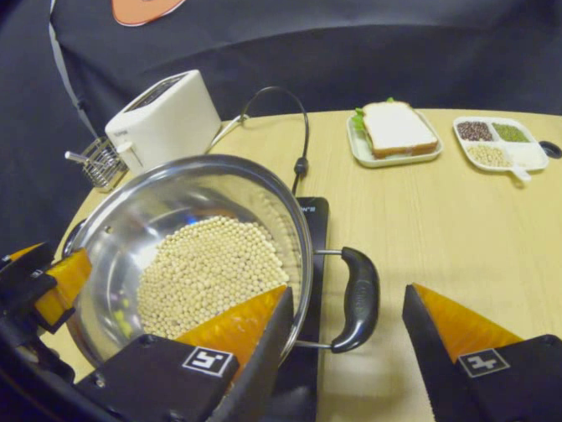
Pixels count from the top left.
the depth at pixel (513, 139)?
Options: 0.21 m | 0.33 m
Answer: 0.33 m
the depth at pixel (138, 71)?
Options: 0.31 m | 0.59 m
Answer: 0.59 m
the depth at pixel (314, 150)?
Options: 0.29 m | 0.17 m | 0.11 m | 0.46 m
Answer: 0.46 m
the depth at pixel (326, 126)?
Options: 0.51 m | 0.27 m
Answer: 0.51 m
the depth at pixel (403, 293)?
Options: 0.26 m | 0.12 m
Answer: 0.26 m
the depth at pixel (170, 227)?
Options: 0.31 m | 0.46 m
Answer: 0.31 m
Where along the depth axis is pixel (346, 370), counting from the camera?
Options: 0.22 m | 0.05 m | 0.10 m | 0.02 m
Answer: 0.22 m
Could you work out the distance between pixel (513, 139) and pixel (403, 293)?
Options: 0.24 m | 0.38 m | 0.60 m
Answer: 0.38 m
